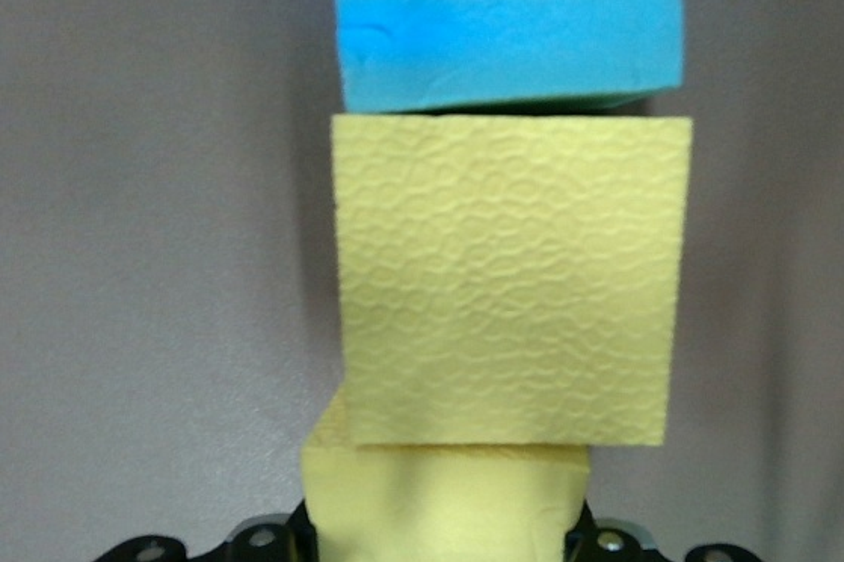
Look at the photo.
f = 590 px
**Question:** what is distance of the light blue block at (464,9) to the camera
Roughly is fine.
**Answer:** The range from the camera to the light blue block at (464,9) is 10 centimeters.

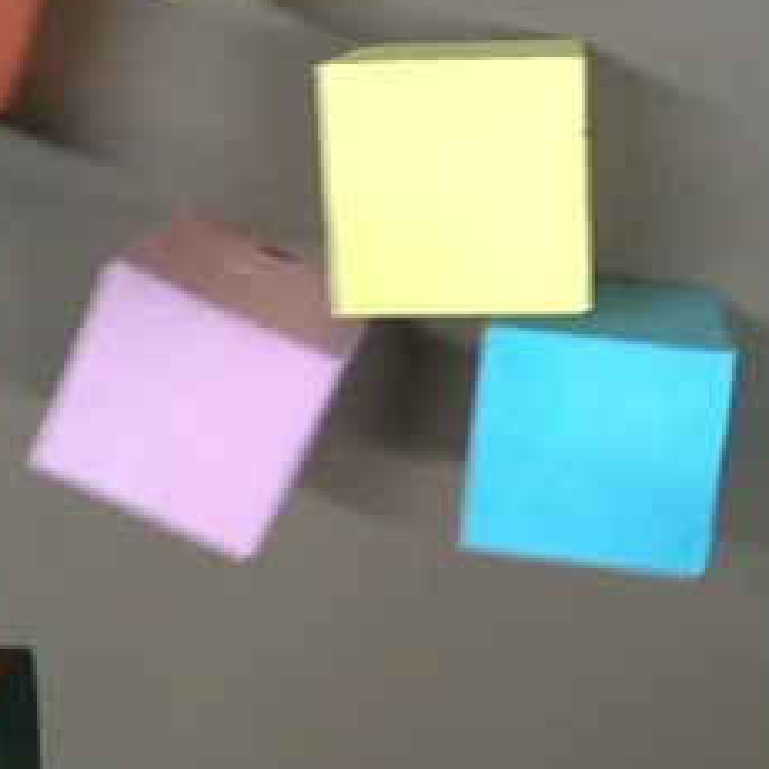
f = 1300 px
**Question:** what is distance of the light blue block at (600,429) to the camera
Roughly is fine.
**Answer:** The range from the camera to the light blue block at (600,429) is 31 centimeters.

